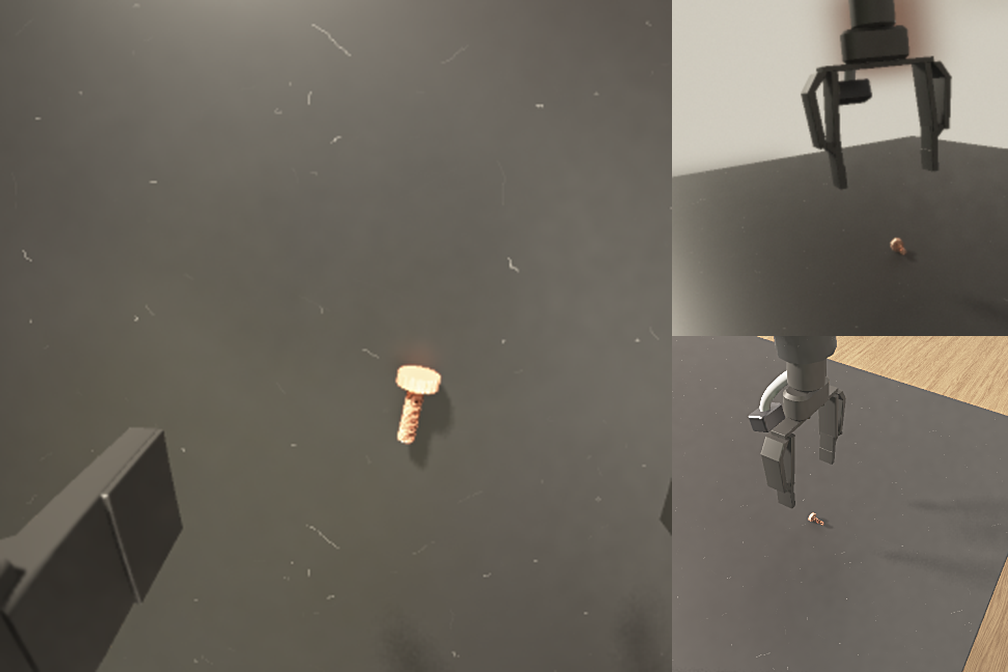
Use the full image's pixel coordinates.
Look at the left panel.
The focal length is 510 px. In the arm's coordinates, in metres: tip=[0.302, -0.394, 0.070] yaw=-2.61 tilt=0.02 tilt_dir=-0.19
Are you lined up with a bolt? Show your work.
Bolt: pixel (417, 387)
Going straight down, the gripper lands at: (414, 357)
Gap right in the image: about 0.001 m
Gap up in the image: about -0.005 m
Image right, in the arm's axes = (cos(yaw), sin(yaw)) = (cos(-2.61), sin(-2.61)) = (-0.862, -0.507)
Image up, in the arm's axes = (-sin(yaw), cos(yaw)) = (0.507, -0.862)
Move = gap right * image right + gap up * image up = 0.001 * (-0.862, -0.507) + (-0.005) * (0.507, -0.862) = (-0.003, 0.004) m
Goal = tip + move = (0.302, -0.394) + (-0.003, 0.004) = (0.299, -0.390) m
Distance to move = sqrt((-0.003)^2 + 0.004^2) = 0.005 m
Lined up (within 0.02 m)? 0.005 < 0.02, so yes
